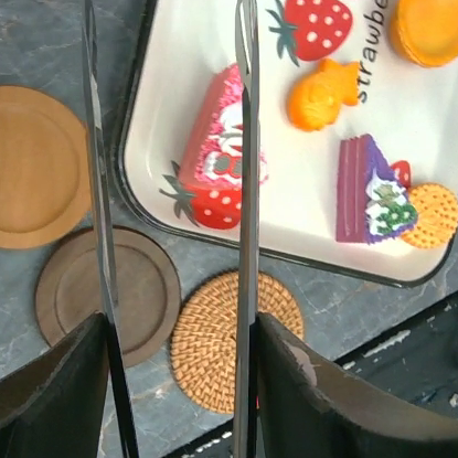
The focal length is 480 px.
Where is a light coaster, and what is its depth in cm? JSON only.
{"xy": [7, 164], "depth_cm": 26.2}
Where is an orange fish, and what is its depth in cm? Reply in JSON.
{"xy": [323, 93], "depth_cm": 30.5}
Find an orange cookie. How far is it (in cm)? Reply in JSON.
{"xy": [434, 214], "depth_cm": 34.7}
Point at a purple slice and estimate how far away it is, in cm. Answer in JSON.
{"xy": [371, 192], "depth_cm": 30.6}
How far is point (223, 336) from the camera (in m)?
0.318
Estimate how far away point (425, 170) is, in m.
0.361
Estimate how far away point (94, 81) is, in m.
0.273
